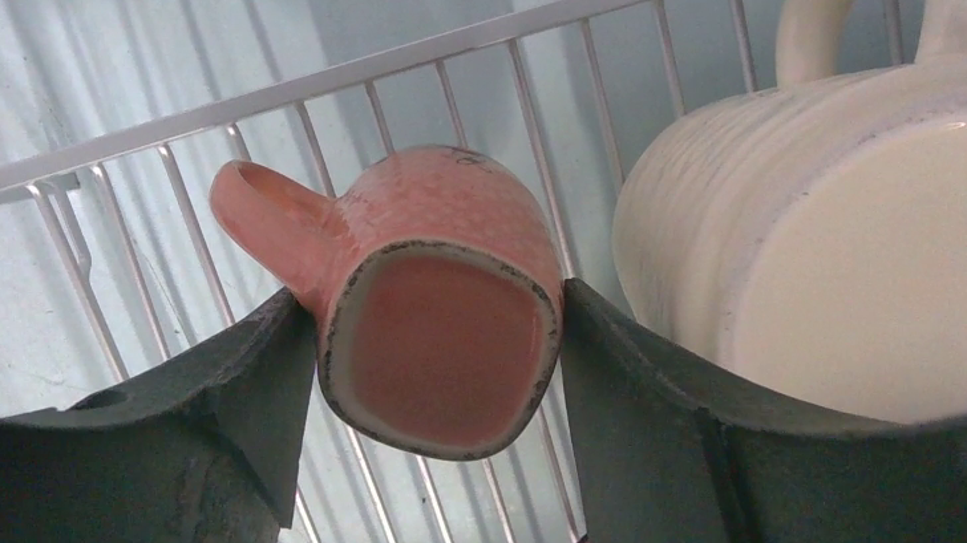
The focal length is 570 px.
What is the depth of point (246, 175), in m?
0.139
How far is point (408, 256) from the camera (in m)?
0.111
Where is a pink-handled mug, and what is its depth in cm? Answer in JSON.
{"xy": [415, 262], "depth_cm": 11.1}
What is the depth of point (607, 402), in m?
0.104
